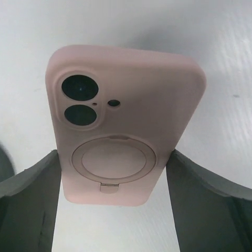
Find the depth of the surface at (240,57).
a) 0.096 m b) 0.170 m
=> b
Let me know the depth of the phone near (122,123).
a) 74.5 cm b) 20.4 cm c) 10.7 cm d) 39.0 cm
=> c
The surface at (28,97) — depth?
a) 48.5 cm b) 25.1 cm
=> b
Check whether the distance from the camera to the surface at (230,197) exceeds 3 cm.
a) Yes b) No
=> a
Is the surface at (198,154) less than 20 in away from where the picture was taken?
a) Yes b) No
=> a
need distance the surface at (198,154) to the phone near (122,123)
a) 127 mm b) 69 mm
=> a
